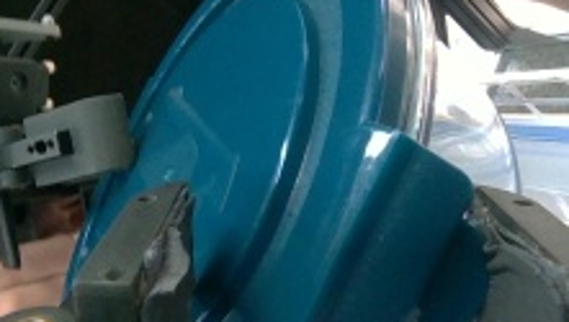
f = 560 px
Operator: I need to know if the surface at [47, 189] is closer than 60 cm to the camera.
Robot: yes
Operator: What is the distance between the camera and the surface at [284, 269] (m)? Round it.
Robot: approximately 0.09 m
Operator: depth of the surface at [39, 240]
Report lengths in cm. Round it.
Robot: approximately 24 cm
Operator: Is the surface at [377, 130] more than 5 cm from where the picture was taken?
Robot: yes
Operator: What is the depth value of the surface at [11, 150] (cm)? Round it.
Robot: approximately 19 cm
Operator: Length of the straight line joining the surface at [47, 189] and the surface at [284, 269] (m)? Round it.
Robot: approximately 0.19 m
